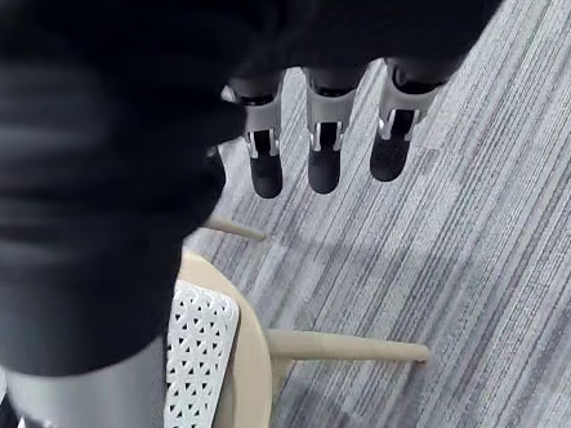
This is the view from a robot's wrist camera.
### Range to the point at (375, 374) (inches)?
About 24.7 inches.

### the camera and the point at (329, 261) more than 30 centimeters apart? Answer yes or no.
Yes.

